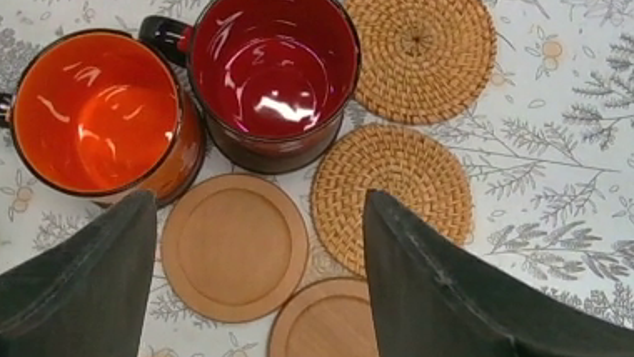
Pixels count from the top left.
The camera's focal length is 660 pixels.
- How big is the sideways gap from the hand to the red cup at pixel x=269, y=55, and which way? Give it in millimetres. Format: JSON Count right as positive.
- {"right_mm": 4}
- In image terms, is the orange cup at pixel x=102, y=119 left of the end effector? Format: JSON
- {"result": true}
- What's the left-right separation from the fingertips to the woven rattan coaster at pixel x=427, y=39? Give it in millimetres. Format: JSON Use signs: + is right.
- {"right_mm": 107}
